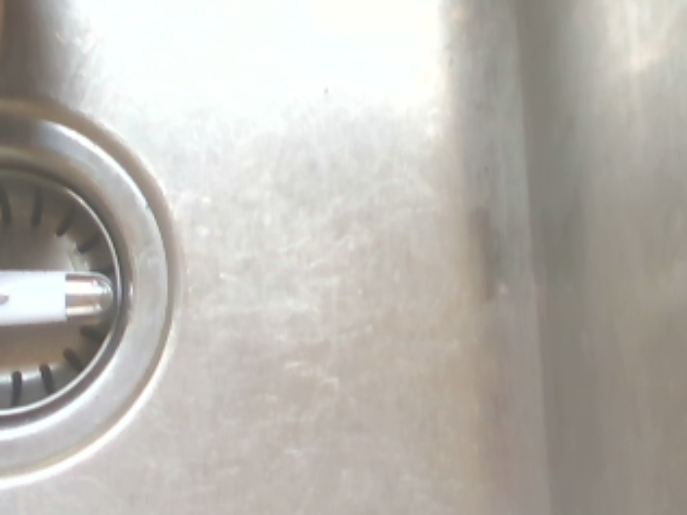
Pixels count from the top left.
> please estimate depth for the surface at x=264, y=379
(in millimeters)
405 millimetres
> Say whether the surface at x=409, y=64 is located less than 500 millimetres from the camera that shot this. Yes or no?
yes
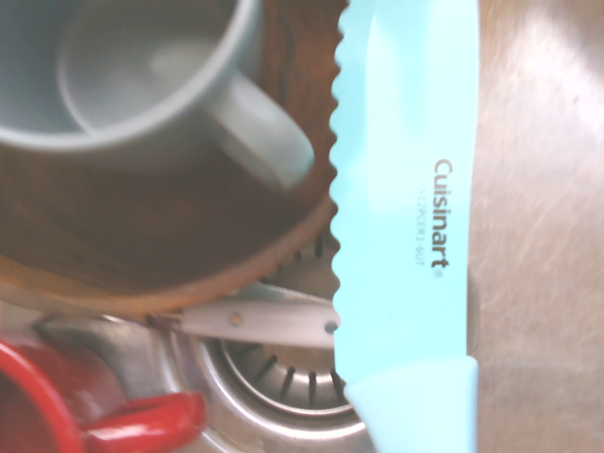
> please estimate depth for the surface at x=475, y=232
(in millimeters)
223 millimetres
> Say whether the surface at x=21, y=73 is located less than 76 millimetres from the camera that shot this. Yes or no?
no
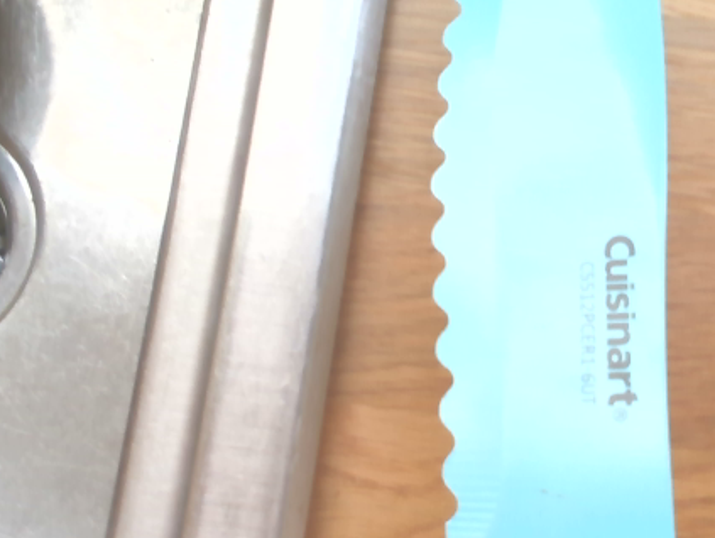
> please estimate depth for the surface at x=191, y=54
(in millimeters)
249 millimetres
> Say whether the surface at x=141, y=117 is located less than 400 millimetres from the camera that shot this. Yes or no?
yes
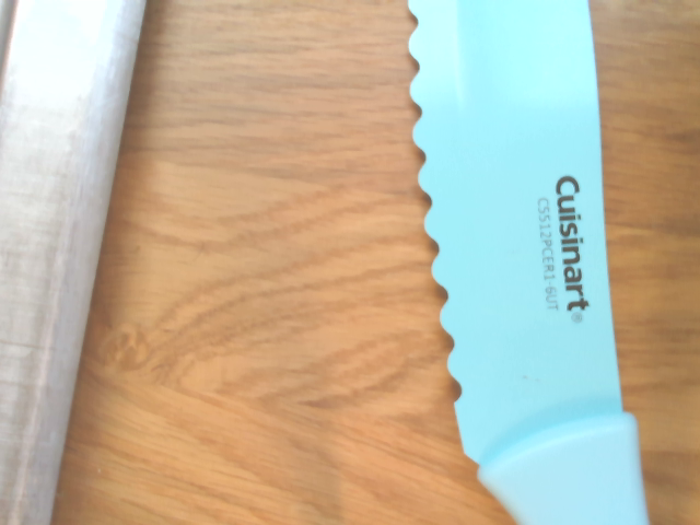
> please estimate depth for the surface at x=643, y=448
(in millimeters)
145 millimetres
> Say whether the surface at x=681, y=299 is located less than 100 millimetres from the camera that shot this. Yes or no?
no
